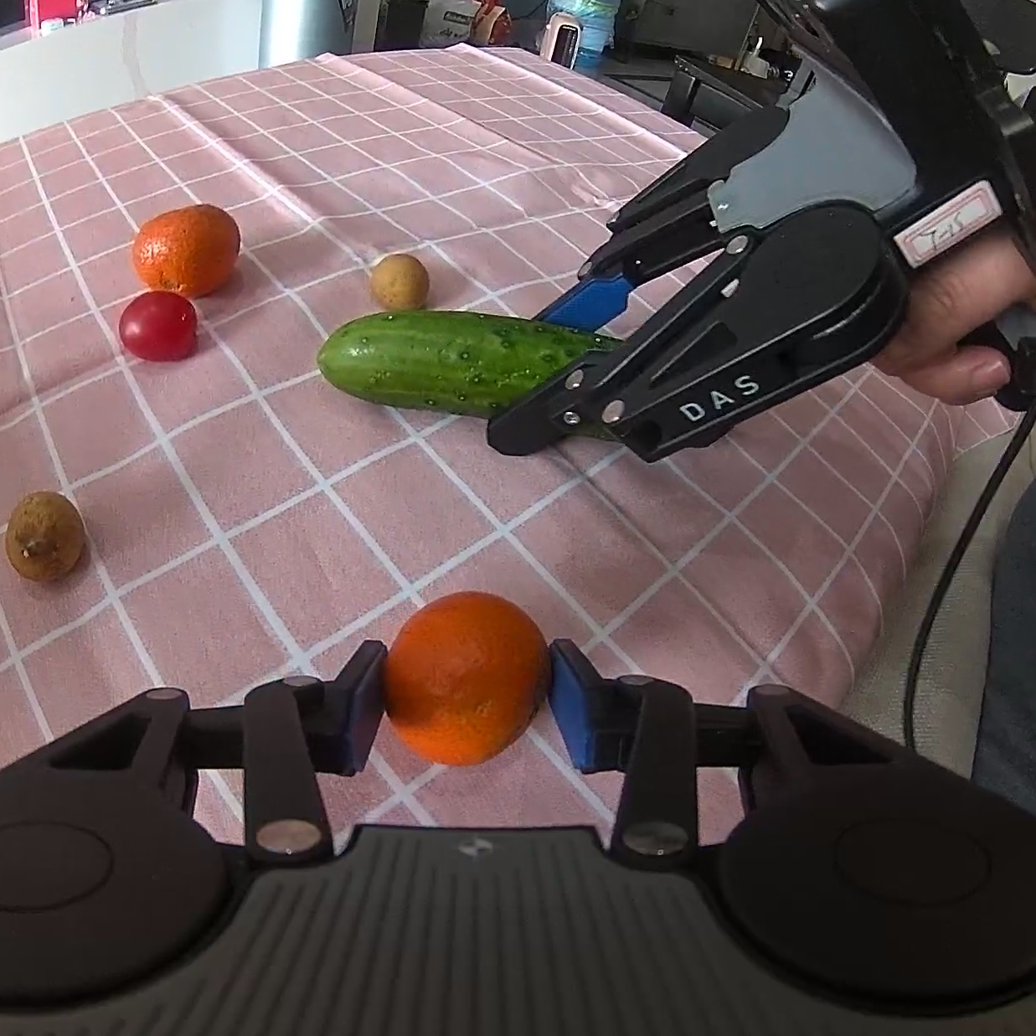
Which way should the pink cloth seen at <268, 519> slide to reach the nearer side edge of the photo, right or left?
left
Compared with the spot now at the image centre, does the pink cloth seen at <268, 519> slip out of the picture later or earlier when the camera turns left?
later
